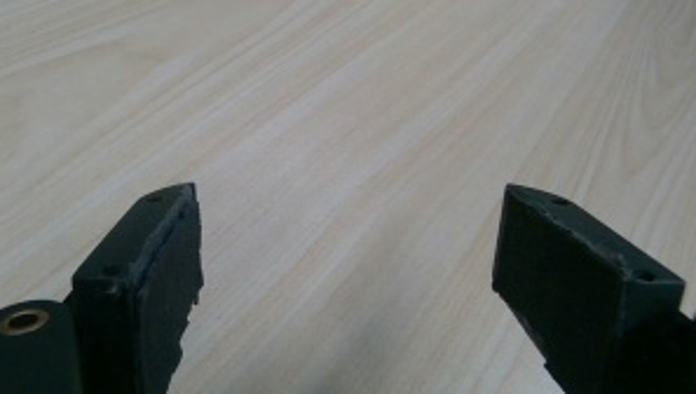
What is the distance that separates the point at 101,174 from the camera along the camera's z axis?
15.6cm

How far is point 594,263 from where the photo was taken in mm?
78

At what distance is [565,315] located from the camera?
84 mm

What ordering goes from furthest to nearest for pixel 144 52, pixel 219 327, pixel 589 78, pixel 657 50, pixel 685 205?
pixel 657 50
pixel 589 78
pixel 685 205
pixel 144 52
pixel 219 327

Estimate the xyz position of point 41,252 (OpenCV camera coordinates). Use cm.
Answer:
(-8.6, 1.6, 13.6)

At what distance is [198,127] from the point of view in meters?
0.177

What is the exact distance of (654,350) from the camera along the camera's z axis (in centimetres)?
7.3

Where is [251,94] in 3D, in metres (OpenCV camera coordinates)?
(-0.038, -0.040, 0.195)

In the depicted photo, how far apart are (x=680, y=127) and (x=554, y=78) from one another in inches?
2.49

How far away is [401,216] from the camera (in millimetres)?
177

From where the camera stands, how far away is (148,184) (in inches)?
6.23

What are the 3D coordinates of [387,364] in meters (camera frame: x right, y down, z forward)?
(0.011, 0.046, 0.143)

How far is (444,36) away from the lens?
25.3cm

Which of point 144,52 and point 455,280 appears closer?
point 455,280

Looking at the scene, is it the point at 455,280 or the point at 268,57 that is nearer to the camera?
the point at 455,280

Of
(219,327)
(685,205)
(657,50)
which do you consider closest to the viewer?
(219,327)

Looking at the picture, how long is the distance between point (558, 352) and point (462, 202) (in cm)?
10.5

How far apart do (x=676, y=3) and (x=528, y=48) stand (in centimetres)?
15.1

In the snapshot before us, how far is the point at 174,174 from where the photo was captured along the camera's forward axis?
0.163m

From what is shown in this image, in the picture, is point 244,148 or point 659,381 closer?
point 659,381

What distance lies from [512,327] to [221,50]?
150 millimetres

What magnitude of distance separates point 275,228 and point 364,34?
0.119 metres

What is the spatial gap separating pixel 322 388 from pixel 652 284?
0.088m
